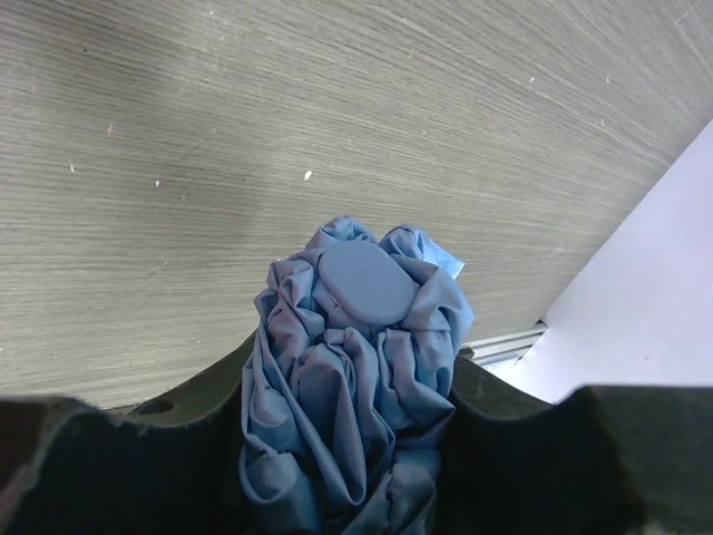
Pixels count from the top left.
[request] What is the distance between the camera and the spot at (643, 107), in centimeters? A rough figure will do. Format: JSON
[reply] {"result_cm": 41}
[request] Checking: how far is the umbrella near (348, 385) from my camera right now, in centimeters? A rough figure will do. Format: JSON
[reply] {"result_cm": 8}
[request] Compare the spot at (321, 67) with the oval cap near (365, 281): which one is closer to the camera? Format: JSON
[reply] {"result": "oval cap near (365, 281)"}
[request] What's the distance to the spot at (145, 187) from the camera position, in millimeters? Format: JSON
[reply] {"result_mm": 202}
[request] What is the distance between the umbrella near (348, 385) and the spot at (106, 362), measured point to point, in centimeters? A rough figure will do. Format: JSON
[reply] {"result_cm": 23}
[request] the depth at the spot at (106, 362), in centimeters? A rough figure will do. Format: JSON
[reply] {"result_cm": 26}
